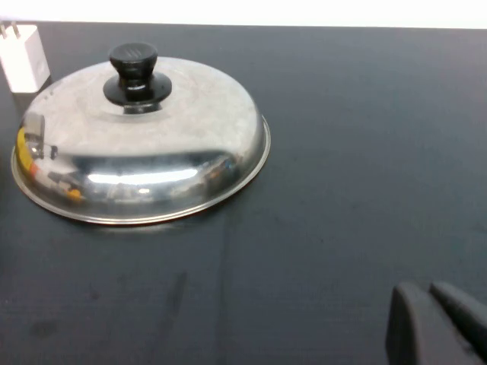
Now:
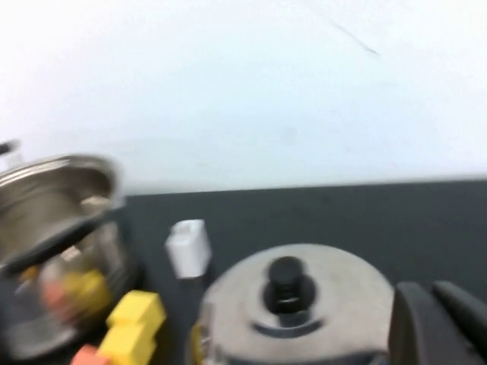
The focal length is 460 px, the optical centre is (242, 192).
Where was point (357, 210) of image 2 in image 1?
[223, 45]
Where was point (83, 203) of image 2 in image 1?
out of view
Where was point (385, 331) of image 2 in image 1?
[238, 125]
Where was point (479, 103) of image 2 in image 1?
out of view
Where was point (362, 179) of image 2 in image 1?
[232, 21]
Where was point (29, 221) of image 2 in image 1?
out of view
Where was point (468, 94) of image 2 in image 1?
out of view
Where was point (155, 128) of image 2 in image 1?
out of view
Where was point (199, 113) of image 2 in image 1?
out of view
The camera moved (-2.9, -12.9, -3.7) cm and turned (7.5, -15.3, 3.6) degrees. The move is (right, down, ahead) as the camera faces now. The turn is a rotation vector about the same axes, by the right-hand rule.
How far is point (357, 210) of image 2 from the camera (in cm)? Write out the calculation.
Same point in image 1: (223, 45)
Lens distortion: small
With the camera's turn undone = (223, 45) rotated by (-7.5, 15.3, -3.6) degrees = (339, 104)
Disparity in y = 104 - 210 = -106 px
Pixels from centre = 104 - 192 = -88 px
Depth = (focal length × move down - pixels from centre × move ahead) / disparity = (460 × (-12.9) - (-88) × (-3.7)) / (-106) = (-5934 - 325.6) / (-106) = -6259.6 / (-106) = 59.1 cm
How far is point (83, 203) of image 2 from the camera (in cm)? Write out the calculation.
Same point in image 1: out of view, so can't triangulate
Depth ≈ 59.9 cm
